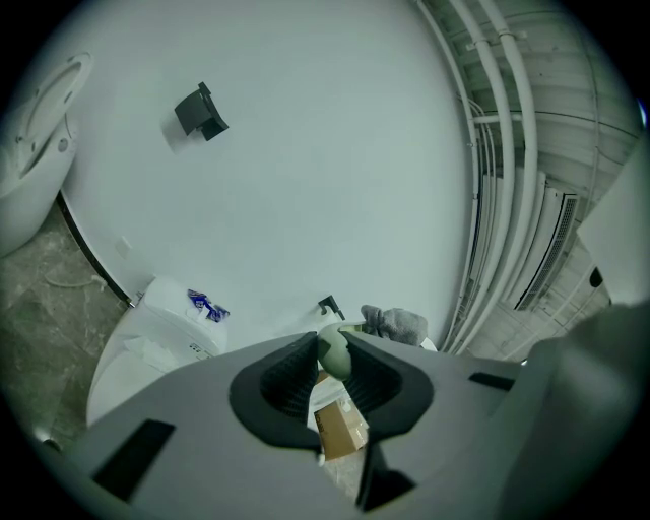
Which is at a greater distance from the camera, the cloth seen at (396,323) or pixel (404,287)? pixel (404,287)
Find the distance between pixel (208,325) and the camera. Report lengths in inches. 18.2 inches
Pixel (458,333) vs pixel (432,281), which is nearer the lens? pixel (432,281)
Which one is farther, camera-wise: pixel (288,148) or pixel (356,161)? pixel (356,161)
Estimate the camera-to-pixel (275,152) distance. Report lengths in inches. 20.1 inches
